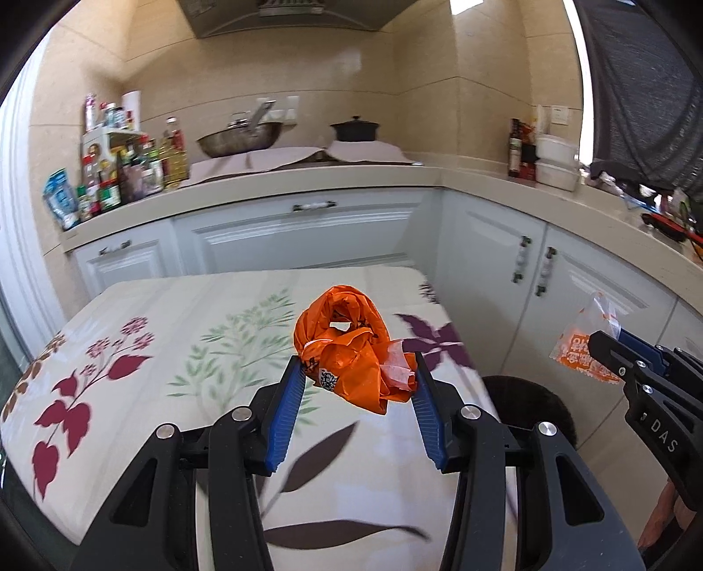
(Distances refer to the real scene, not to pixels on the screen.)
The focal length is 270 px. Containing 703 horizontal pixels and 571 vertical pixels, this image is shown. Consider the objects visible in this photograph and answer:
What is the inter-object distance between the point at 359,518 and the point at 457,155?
1.000m

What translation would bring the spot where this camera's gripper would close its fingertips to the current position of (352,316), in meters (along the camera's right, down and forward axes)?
(-0.001, -0.026, -0.018)

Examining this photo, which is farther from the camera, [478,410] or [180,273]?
[180,273]

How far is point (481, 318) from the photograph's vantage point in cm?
73.9

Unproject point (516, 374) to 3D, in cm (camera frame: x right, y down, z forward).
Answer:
(44.1, 21.7, 61.7)

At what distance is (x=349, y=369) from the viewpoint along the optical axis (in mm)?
100

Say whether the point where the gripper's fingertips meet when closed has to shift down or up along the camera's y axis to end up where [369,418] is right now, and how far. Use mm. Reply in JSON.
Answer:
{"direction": "down", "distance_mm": 78}

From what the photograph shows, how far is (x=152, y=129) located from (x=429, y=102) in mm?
1211

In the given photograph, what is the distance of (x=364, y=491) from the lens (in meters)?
0.166

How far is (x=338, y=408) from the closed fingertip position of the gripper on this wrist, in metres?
0.132

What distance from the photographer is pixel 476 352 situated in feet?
2.575

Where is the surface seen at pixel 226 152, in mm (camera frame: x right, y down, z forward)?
(-417, -461, 709)

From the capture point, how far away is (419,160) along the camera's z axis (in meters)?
1.033

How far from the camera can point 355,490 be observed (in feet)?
0.546

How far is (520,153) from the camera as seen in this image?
0.753 m

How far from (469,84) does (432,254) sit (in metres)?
0.670

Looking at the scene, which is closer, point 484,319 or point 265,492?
point 265,492

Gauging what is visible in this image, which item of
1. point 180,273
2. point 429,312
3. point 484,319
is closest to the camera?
point 429,312

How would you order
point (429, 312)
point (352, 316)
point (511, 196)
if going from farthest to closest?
point (511, 196)
point (429, 312)
point (352, 316)

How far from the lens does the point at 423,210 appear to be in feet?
2.634

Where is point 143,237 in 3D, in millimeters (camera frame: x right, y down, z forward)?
(-563, -152, 543)

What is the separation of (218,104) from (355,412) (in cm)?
126.6

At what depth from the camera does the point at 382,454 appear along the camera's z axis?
0.194 meters

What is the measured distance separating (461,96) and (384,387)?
39.93 inches

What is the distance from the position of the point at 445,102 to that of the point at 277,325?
967 mm

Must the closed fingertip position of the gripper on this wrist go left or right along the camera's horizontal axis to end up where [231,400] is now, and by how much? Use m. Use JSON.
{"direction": "left", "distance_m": 0.126}

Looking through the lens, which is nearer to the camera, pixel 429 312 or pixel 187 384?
pixel 187 384
